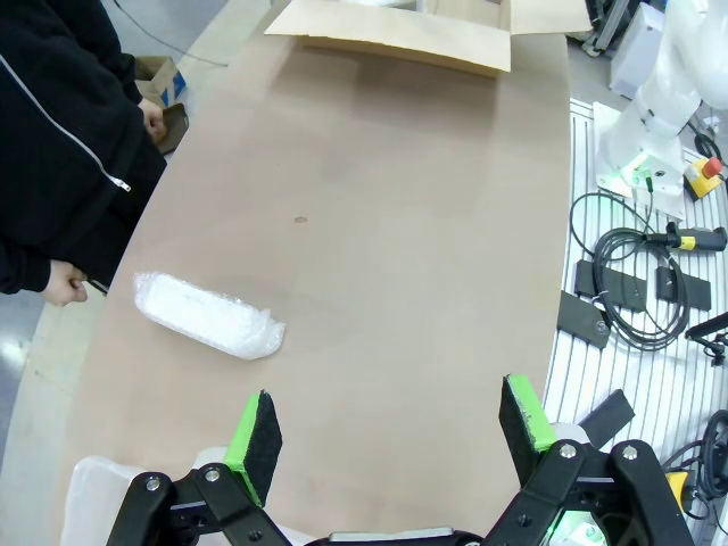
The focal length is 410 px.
- spatial distance pixel (480, 424) to the stop button located at (703, 176) (centimeters): 75.1
- the stop button located at (703, 176) observed depth (centimeters): 65.9
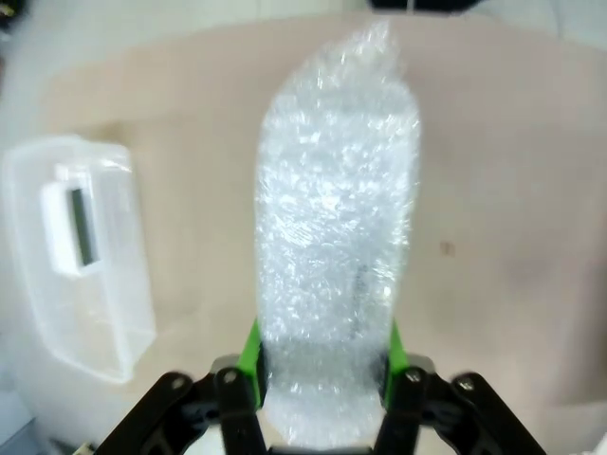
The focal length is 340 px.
- spatial distance pixel (536, 245) to the bubble-wrapped clock located at (337, 285) (centimeters): 31.0
- the bubble-wrapped clock located at (337, 285) observed depth (centimeters): 11.4
